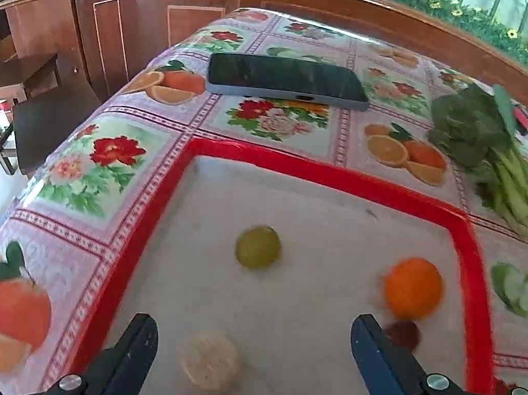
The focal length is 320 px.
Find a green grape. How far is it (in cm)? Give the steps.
Location: (256, 247)
Opposite edges: (235, 248), (282, 248)
Size in pixels = 282 - 235 = 47 px
Real size ≈ 2.5 cm
Distance from the camera = focal length * real size / size in pixels = 320 * 2.5 / 47 = 17.0 cm
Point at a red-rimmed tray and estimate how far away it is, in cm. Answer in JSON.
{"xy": [471, 246], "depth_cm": 17.7}
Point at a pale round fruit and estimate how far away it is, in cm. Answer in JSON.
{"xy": [210, 361], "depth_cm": 12.4}
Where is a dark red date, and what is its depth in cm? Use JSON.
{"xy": [403, 335], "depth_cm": 14.7}
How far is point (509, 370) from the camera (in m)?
0.153
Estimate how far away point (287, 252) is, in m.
0.188
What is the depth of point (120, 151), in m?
0.215
